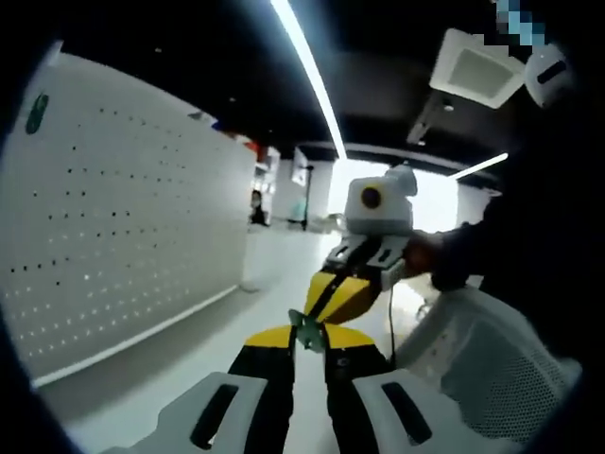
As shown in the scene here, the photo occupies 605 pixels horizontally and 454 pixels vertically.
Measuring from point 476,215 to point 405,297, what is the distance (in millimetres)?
5778

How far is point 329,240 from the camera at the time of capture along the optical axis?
1.572 metres

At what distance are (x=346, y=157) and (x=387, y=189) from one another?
18.190ft

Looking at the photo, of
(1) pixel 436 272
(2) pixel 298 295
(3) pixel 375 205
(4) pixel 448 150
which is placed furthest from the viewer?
(4) pixel 448 150

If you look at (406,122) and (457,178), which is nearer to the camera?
(406,122)

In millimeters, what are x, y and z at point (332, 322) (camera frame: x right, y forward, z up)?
(18, 126, -61)

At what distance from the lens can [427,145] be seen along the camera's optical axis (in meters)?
3.626

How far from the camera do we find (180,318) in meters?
0.304

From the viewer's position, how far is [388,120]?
10.623 feet

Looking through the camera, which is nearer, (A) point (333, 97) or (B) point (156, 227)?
(B) point (156, 227)

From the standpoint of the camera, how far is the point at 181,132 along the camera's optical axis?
0.837ft

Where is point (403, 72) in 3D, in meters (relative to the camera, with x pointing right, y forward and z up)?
(1.272, 1.767, 2.062)

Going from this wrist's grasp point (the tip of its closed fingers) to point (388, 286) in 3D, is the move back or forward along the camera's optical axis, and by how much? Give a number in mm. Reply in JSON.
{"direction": "forward", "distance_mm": 28}

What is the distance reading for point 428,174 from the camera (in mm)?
4526

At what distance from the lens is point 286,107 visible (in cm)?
315.0

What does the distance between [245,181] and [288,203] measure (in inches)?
182.79

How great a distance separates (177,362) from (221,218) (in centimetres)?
30.5

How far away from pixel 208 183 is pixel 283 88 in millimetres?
3067

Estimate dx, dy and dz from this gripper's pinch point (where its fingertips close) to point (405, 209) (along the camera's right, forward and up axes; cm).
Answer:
(10.3, 6.0, 7.2)

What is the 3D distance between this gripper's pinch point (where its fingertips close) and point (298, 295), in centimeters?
41.7

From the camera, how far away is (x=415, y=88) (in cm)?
201.6

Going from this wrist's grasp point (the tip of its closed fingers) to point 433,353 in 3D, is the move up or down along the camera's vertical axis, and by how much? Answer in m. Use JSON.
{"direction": "down", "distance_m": 0.132}

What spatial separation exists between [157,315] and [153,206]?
0.183 meters

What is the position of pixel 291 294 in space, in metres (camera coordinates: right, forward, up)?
(-0.037, 0.522, -0.170)

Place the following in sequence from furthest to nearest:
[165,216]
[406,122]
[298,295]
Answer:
[406,122] > [298,295] > [165,216]

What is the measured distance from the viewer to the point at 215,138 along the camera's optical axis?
0.339 metres
